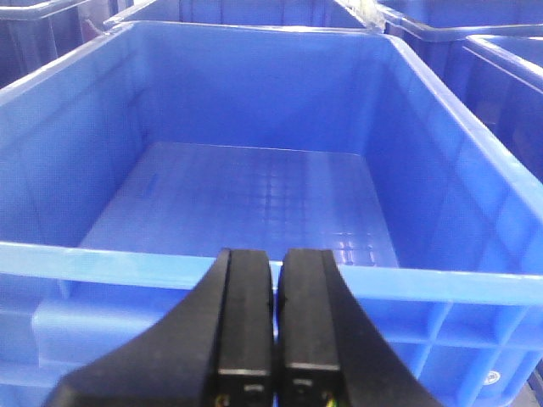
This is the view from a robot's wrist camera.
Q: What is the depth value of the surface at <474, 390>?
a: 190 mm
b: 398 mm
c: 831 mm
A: a
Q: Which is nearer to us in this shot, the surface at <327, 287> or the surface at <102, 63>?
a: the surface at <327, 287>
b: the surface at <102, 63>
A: a
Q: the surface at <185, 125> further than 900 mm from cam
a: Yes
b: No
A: b
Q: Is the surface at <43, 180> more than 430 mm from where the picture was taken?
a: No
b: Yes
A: a
